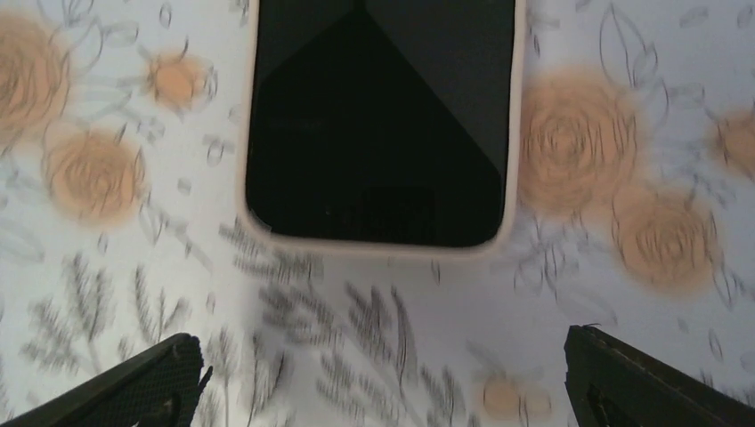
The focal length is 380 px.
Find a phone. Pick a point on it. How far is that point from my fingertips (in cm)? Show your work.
Where the fingertips would meet: pixel (386, 352), depth ~ 9.5 cm
Phone: pixel (378, 156), depth ~ 10.5 cm
Ahead = object depth - fingertip depth = 10.5 - 9.5 = 1.0 cm
Right of the fingertips ~ -0.2 cm
Down from the fingertips ~ -5.1 cm
Straight-line distance = sqrt(ahead**2 + right**2 + down**2) = sqrt(1.0**2 + (-0.2)**2 + (-5.1)**2) = 5.2 cm
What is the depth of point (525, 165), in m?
0.114
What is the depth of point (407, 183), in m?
0.104
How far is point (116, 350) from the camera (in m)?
0.114
